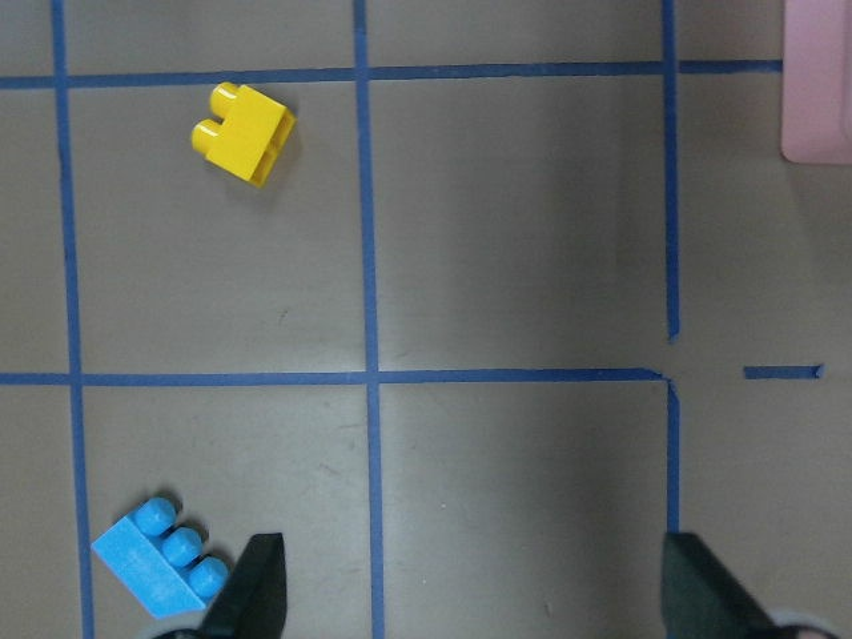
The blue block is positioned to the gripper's left.
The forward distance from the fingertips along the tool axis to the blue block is 11.7 inches.
